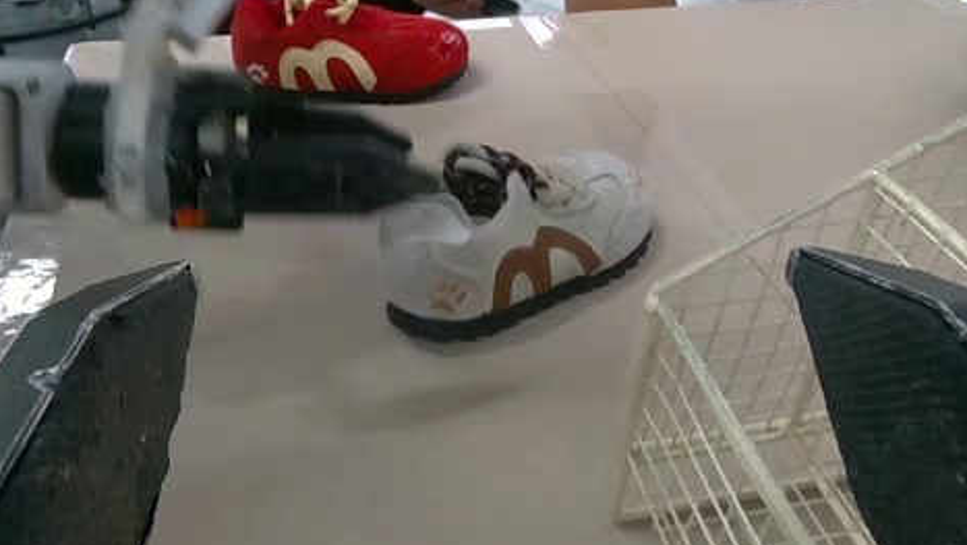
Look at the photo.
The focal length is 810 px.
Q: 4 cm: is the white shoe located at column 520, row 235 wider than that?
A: Yes
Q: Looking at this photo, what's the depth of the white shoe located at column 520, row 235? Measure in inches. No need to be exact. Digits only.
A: 13
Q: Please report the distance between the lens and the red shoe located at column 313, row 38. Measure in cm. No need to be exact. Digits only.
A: 53
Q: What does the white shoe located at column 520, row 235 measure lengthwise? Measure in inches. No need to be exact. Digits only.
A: 5
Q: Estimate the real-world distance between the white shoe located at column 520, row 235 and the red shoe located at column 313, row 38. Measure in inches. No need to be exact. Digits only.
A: 10
